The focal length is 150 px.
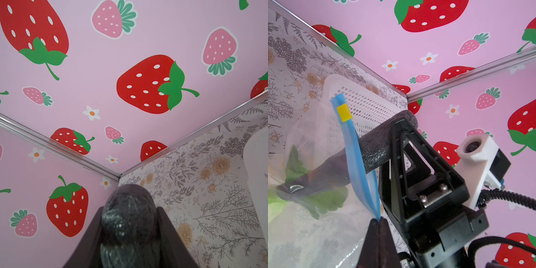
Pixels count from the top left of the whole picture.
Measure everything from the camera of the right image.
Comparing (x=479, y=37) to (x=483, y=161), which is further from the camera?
(x=479, y=37)

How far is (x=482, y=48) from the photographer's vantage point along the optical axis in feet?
1.969

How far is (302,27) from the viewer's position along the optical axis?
0.367 m

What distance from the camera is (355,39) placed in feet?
1.537

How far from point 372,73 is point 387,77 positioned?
0.323ft

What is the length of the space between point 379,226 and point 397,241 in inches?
23.04

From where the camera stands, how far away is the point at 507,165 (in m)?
0.192

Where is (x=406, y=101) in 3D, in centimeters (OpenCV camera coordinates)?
(1.7, -15.5, 81.1)

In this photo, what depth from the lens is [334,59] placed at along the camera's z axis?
0.432m

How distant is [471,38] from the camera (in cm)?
54.8

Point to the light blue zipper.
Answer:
(356,153)

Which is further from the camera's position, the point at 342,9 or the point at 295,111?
the point at 342,9

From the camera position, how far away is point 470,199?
0.521ft

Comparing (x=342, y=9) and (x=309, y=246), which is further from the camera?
(x=342, y=9)

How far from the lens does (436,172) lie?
5.82 inches

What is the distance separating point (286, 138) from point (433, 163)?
31.3cm

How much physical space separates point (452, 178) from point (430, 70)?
0.611 m

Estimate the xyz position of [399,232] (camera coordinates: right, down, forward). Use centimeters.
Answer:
(-0.3, 8.2, 13.1)
